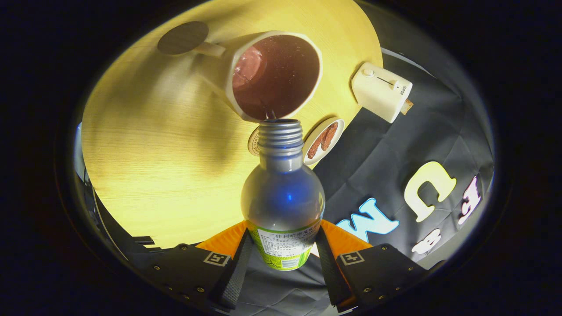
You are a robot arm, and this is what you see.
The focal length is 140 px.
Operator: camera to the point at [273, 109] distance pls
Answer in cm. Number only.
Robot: 12.5
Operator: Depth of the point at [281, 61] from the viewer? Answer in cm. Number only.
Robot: 11.6
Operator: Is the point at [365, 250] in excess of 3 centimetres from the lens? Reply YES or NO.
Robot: YES
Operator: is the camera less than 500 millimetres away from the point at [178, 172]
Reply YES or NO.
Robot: YES
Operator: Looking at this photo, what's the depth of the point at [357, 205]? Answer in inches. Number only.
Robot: 26.0
